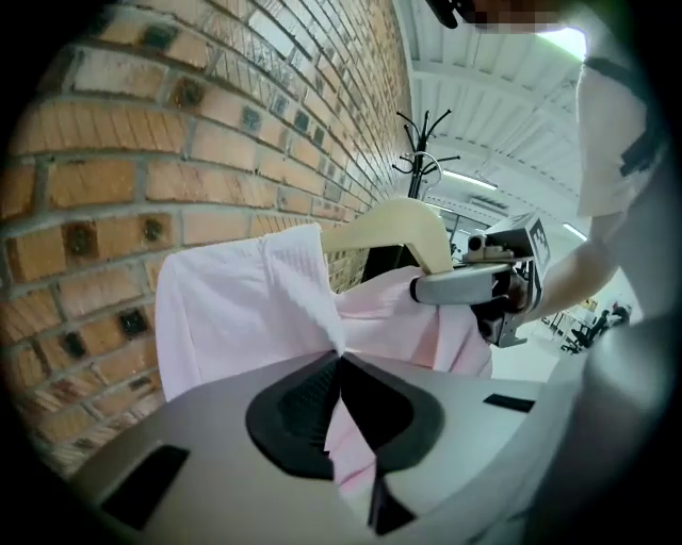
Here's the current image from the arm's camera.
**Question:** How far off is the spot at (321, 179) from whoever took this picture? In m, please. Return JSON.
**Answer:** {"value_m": 0.412}

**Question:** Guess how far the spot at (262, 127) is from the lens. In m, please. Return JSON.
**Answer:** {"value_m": 0.206}

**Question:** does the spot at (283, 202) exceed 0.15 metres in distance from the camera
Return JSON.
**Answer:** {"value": true}

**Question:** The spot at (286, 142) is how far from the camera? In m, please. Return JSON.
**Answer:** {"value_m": 0.263}

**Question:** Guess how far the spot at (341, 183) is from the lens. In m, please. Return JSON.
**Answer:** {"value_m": 0.519}

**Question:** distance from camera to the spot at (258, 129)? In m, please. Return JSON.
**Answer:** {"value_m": 0.201}

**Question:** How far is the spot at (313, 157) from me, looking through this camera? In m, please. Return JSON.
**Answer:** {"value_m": 0.351}

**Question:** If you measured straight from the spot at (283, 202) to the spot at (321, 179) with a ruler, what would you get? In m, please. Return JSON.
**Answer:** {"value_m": 0.153}

